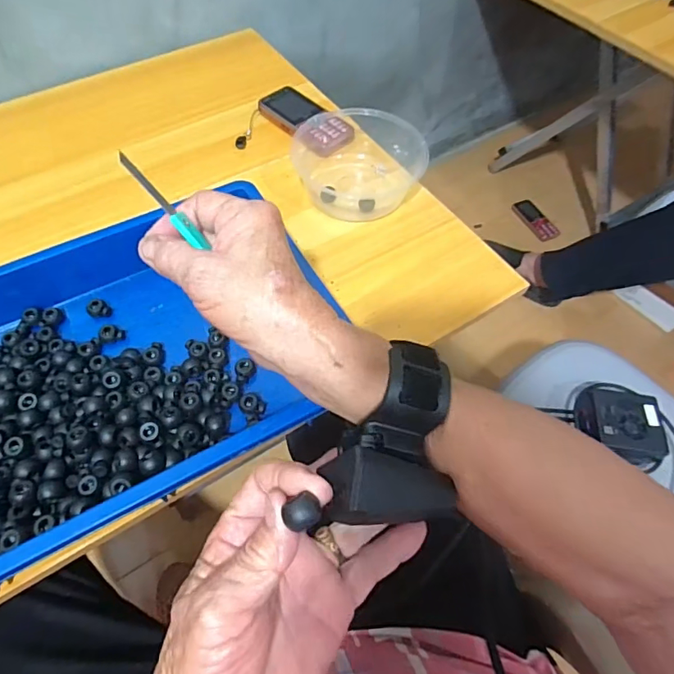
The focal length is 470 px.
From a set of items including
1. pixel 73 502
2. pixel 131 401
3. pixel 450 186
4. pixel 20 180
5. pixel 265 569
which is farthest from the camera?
pixel 450 186

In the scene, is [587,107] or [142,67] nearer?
[142,67]

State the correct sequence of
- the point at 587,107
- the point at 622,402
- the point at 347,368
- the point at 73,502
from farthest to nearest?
1. the point at 587,107
2. the point at 622,402
3. the point at 73,502
4. the point at 347,368

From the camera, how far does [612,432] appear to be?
59.1 centimetres

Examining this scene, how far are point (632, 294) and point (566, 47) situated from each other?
73.6 cm

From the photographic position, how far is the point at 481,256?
1.663 ft

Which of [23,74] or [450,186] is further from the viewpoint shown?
[450,186]

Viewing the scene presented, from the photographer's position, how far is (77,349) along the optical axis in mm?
406

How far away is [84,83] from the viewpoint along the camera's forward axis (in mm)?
635

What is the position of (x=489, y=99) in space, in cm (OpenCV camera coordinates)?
(41.7, -65.7, 131.2)

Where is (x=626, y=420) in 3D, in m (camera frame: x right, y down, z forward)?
(0.344, 0.098, 0.598)

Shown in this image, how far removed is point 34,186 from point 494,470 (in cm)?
59.0

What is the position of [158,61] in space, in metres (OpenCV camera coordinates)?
(-0.265, -0.409, 0.671)

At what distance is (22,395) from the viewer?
0.37 m

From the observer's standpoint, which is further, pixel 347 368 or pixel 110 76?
pixel 110 76

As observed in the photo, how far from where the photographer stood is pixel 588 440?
255mm

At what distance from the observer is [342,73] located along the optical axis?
35.95 inches

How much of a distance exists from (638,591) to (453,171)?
126.3 cm

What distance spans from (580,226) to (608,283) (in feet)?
1.15

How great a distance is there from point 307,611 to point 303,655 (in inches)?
0.73

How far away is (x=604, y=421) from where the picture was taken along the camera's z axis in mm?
599

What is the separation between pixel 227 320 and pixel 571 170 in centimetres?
142.0

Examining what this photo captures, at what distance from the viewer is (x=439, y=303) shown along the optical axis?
0.47 metres
